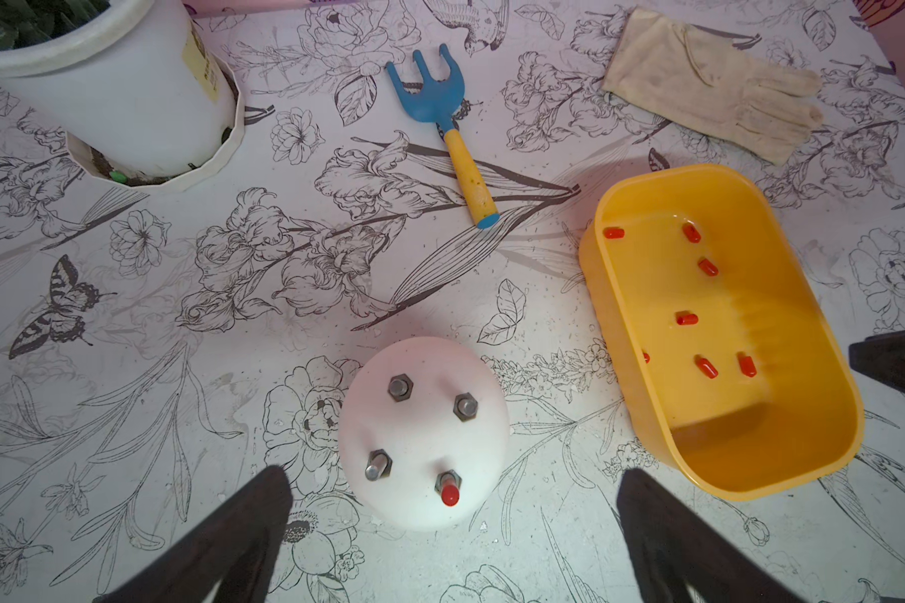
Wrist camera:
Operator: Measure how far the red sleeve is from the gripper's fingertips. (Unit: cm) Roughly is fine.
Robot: 8 cm
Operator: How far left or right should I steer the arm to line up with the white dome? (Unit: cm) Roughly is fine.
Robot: left: 2 cm
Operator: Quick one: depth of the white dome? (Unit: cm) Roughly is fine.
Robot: 19 cm
